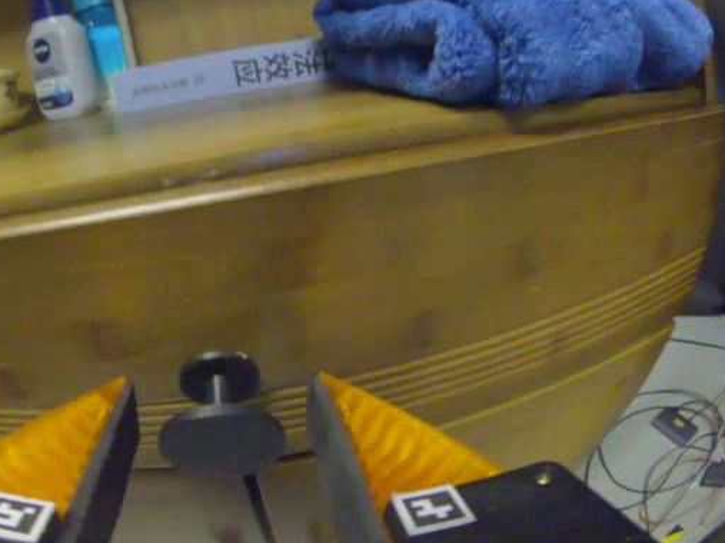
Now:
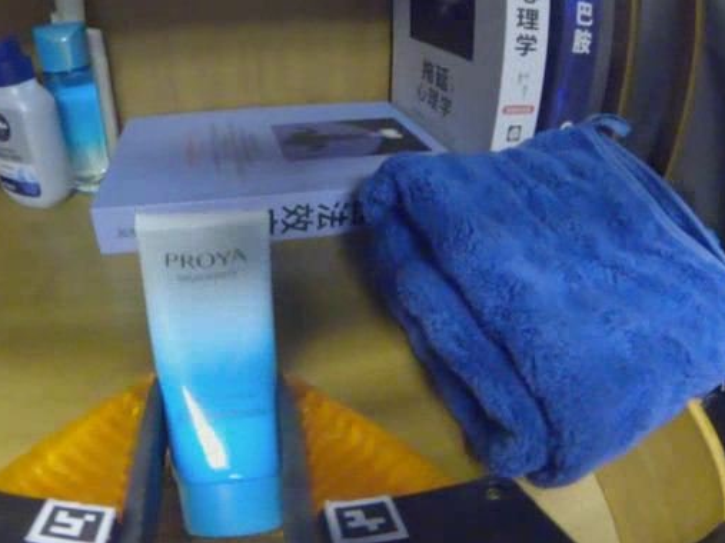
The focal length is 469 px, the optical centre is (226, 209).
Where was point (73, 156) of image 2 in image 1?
[101, 81]
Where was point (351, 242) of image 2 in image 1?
[326, 80]
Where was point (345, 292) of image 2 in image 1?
[318, 89]
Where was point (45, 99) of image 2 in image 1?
[78, 29]
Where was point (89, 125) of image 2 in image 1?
[114, 57]
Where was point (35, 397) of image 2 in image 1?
[44, 155]
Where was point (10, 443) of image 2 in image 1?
[11, 171]
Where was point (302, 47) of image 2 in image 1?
out of view
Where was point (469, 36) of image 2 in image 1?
out of view
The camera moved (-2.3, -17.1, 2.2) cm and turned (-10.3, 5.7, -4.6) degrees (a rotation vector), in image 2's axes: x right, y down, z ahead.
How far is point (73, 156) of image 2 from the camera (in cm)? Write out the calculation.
Same point in image 1: (101, 81)
Lens distortion: too large to triangulate
Depth ~ 33.2 cm
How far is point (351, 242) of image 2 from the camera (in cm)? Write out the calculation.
Same point in image 1: (326, 80)
Lens distortion: too large to triangulate
Depth ~ 26.4 cm
